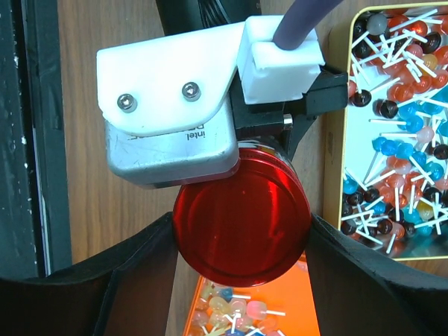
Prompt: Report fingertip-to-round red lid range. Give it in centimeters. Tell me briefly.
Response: The fingertips are 2.7 cm from the round red lid.

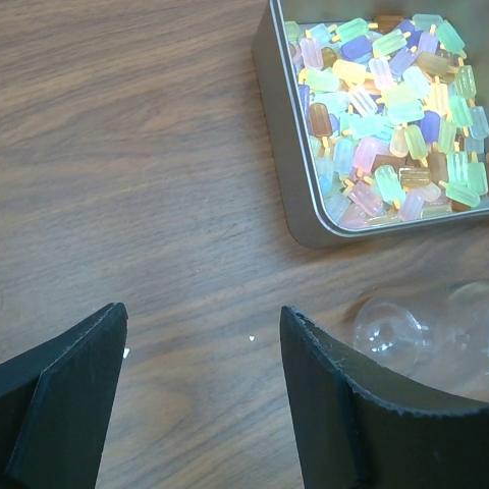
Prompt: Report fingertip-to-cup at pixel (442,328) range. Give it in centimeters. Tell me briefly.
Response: The fingertips are 24.1 cm from the cup at pixel (442,328).

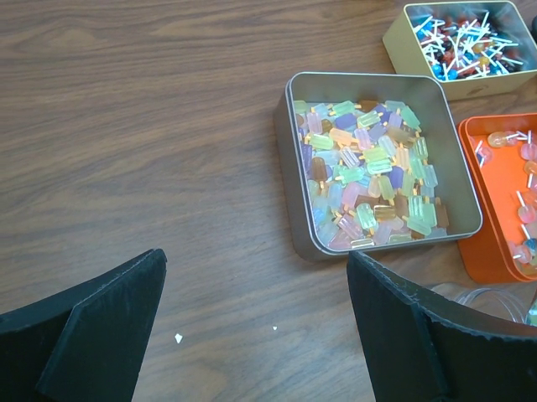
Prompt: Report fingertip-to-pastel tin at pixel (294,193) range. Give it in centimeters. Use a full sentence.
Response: The fingertips are 18.0 cm from the pastel tin at pixel (294,193).

